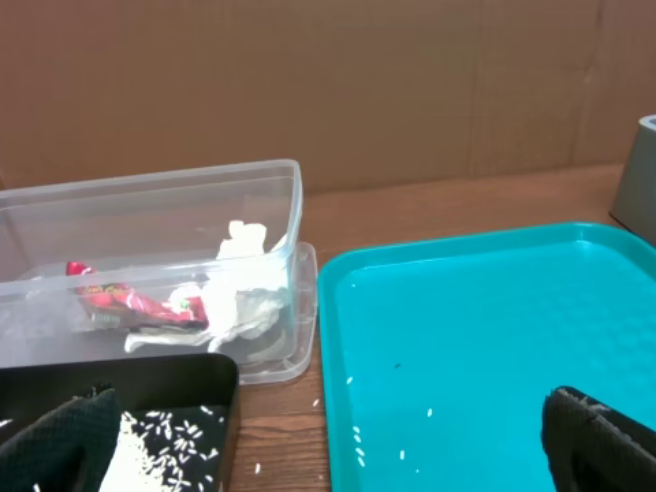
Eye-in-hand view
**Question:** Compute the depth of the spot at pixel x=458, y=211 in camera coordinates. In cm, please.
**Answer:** Approximately 53 cm.

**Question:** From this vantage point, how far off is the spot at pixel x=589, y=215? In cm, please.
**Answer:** Approximately 49 cm.

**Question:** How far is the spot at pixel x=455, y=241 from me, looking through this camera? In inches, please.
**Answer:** Approximately 17 in.

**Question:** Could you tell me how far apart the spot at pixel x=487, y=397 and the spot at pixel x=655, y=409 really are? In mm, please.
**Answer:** Approximately 99 mm.

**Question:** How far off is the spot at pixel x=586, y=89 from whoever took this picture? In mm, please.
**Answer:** Approximately 553 mm.

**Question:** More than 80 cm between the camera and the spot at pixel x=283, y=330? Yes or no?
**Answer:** No.

